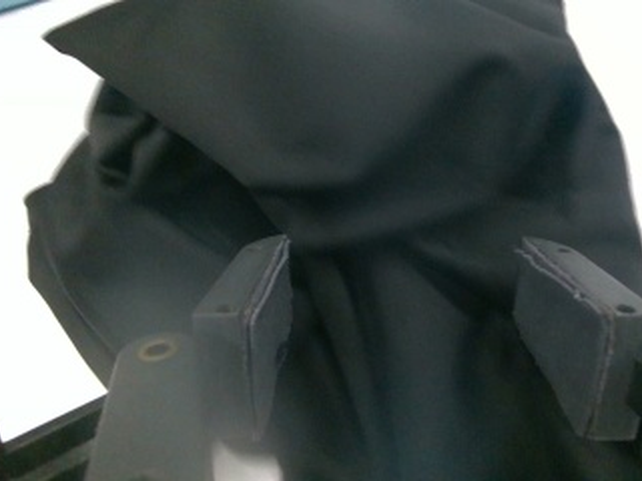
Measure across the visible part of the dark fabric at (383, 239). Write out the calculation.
True size: about 21.2 cm
Opposite edges: (33, 239), (638, 239)
Size in pixels = 638 - 33 = 605 px
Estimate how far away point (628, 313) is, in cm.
6.9
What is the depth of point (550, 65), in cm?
16.2
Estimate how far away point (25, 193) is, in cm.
17.6
